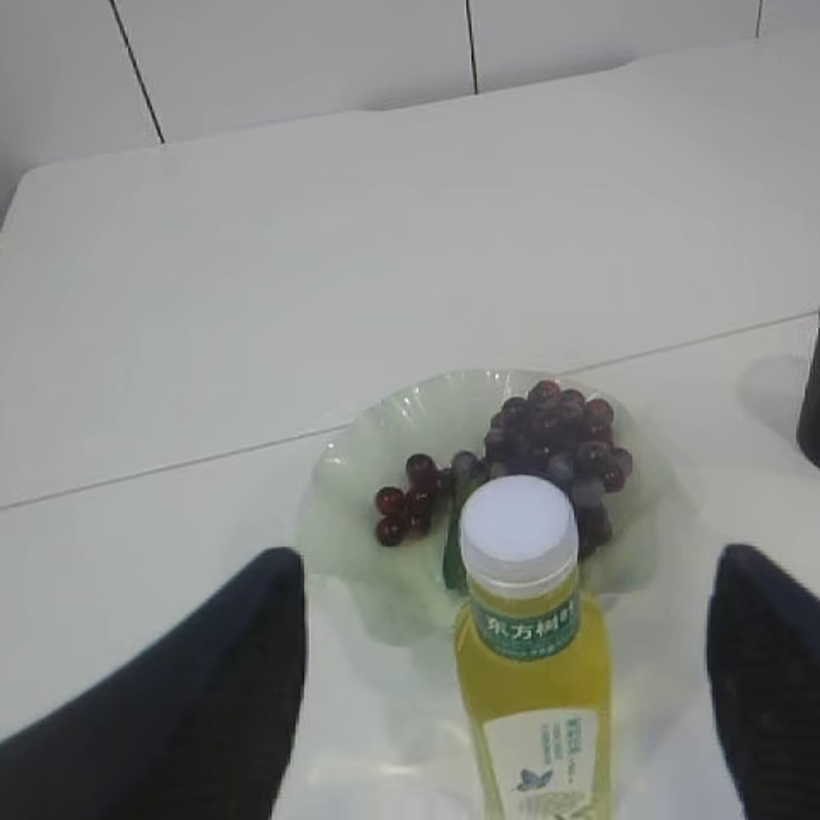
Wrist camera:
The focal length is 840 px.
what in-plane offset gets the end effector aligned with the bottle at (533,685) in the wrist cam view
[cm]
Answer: 1 cm right, 14 cm down
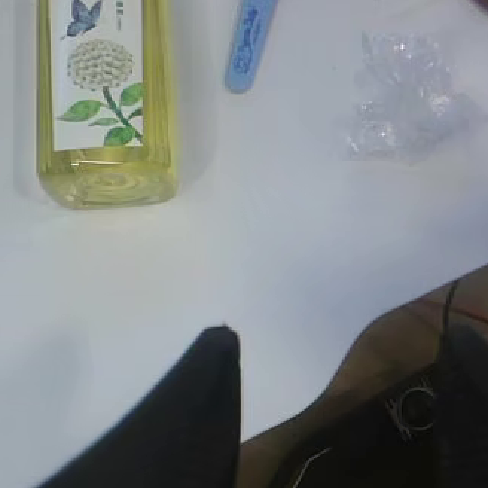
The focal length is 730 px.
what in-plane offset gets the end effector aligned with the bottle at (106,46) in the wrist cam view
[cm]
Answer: 10 cm left, 1 cm up
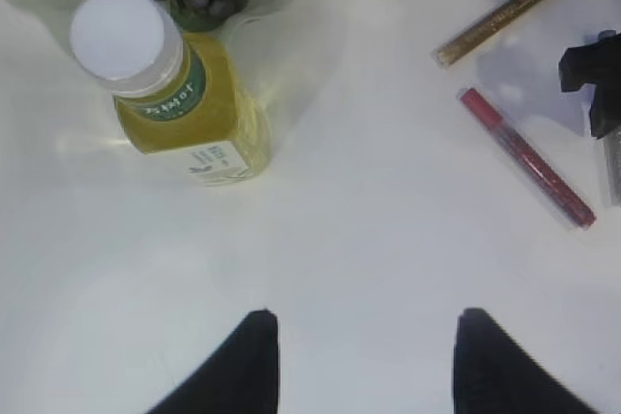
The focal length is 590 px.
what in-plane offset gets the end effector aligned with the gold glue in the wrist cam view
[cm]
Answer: 11 cm right, 4 cm up
